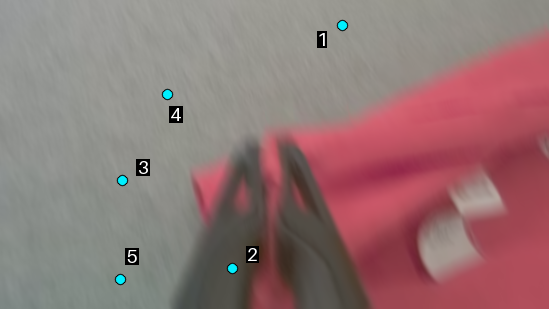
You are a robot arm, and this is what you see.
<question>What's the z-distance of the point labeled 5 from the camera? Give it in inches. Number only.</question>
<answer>5.4</answer>
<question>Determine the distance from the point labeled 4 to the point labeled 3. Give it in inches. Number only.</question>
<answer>1.7</answer>
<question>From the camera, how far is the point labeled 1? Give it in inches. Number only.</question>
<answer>8.3</answer>
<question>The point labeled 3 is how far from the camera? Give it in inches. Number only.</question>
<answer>6.1</answer>
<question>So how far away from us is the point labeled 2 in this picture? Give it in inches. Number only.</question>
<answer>2.8</answer>
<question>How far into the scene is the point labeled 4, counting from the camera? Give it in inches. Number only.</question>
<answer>6.9</answer>
